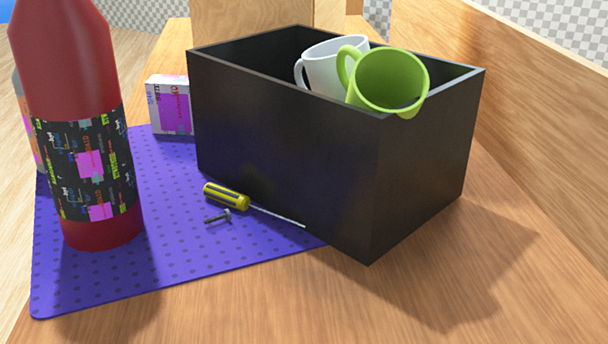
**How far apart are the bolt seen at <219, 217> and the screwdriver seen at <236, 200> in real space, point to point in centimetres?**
3 centimeters

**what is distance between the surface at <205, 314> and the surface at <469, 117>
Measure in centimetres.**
37 centimeters

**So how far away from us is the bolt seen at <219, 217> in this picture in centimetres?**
60 centimeters

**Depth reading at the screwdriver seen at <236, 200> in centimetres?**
61 centimeters

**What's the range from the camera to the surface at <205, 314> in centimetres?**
48 centimeters

